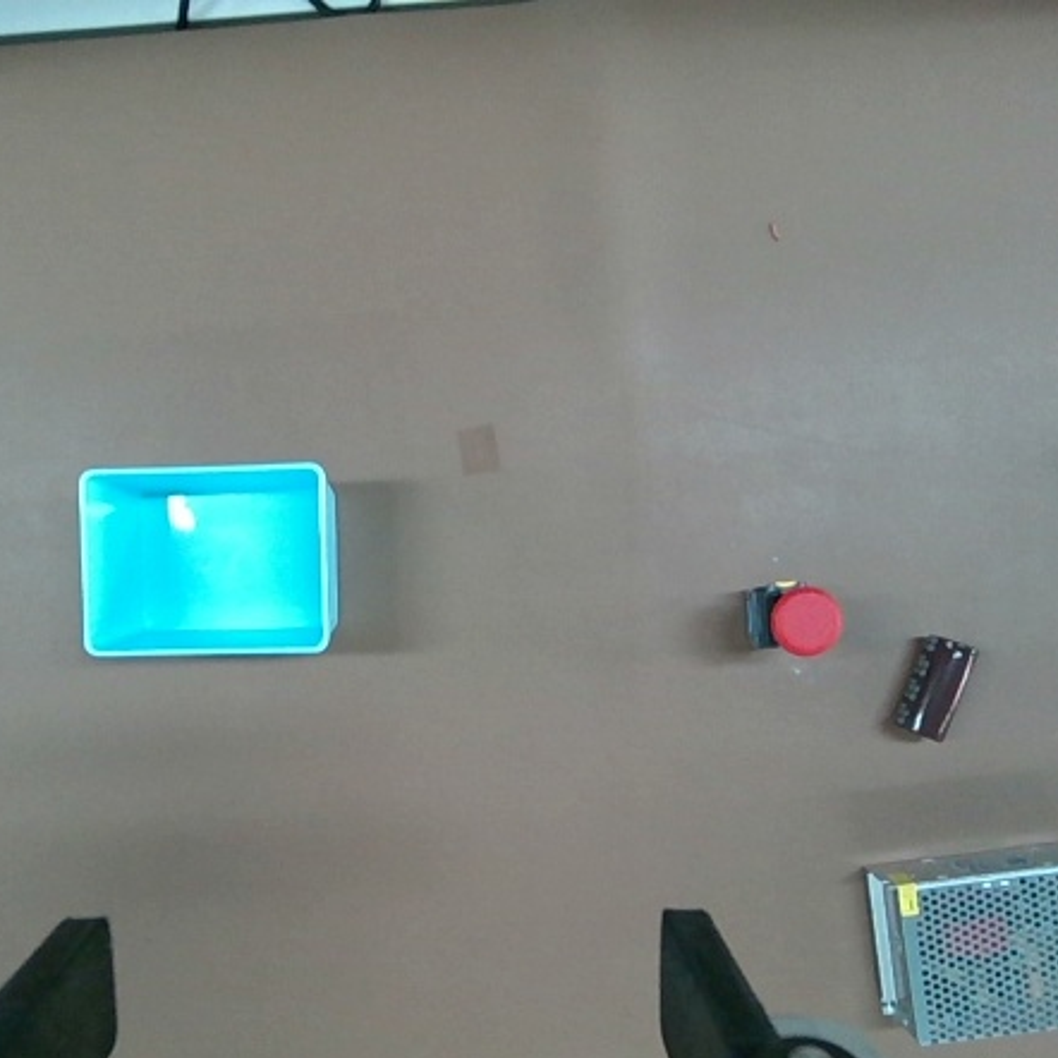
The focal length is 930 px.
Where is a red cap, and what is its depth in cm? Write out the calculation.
Pixel: (807, 616)
Edges: (771, 621), (843, 621)
Span in pixels = 843 - 771 = 72 px
Real span ~ 4.0 cm
Depth = focal length * real span / span in pixels = 930 * 4.0 / 72 = 51.7 cm
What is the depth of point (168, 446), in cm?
60.2
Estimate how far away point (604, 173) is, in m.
0.584
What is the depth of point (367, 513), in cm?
59.7
